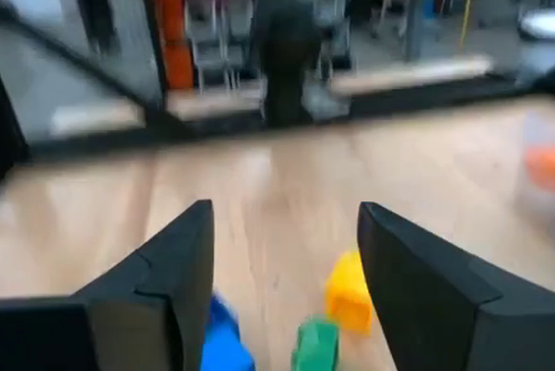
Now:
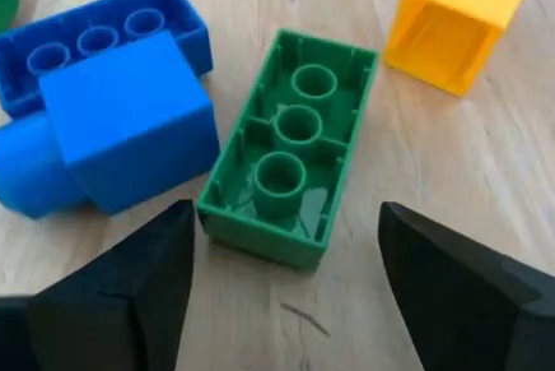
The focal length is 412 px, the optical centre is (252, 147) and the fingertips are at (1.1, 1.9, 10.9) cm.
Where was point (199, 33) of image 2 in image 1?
[233, 318]
